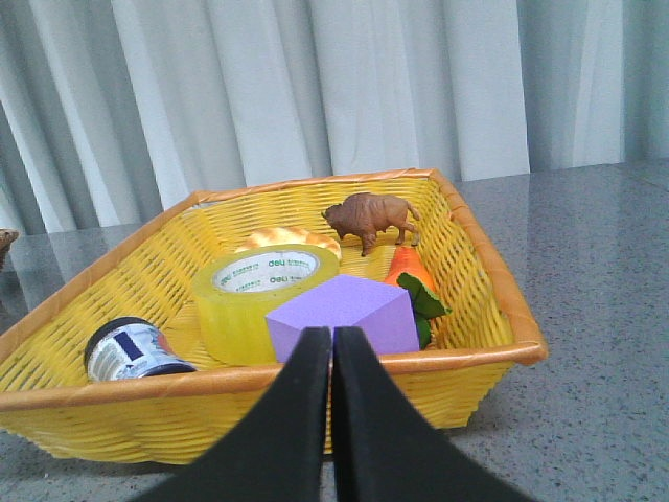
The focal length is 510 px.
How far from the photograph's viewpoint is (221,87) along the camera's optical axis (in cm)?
72.3

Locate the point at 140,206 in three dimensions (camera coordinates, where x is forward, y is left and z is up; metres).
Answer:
(0.811, 0.299, 0.050)

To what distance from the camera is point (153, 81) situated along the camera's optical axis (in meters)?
0.71

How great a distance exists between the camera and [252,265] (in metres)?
0.42

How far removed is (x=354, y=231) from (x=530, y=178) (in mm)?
325

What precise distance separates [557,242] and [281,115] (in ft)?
1.31

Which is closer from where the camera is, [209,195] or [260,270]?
[260,270]

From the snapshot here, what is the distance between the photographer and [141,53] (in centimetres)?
69.7

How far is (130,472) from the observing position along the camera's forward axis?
0.904ft

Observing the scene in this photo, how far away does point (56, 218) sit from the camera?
2.585ft

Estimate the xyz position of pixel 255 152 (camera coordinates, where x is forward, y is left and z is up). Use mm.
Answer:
(743, 109, 125)

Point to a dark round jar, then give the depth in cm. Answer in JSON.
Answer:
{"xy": [133, 350], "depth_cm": 27.2}

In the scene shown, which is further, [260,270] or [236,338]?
[260,270]

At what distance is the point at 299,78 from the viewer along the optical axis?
27.68 inches

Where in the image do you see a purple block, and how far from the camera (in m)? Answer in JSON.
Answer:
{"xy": [341, 315], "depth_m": 0.261}

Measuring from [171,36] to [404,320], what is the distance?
1.951 feet

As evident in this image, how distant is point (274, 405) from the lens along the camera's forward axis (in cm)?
8.1

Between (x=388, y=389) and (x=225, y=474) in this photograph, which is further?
(x=388, y=389)

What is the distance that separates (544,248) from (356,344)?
1.393 feet
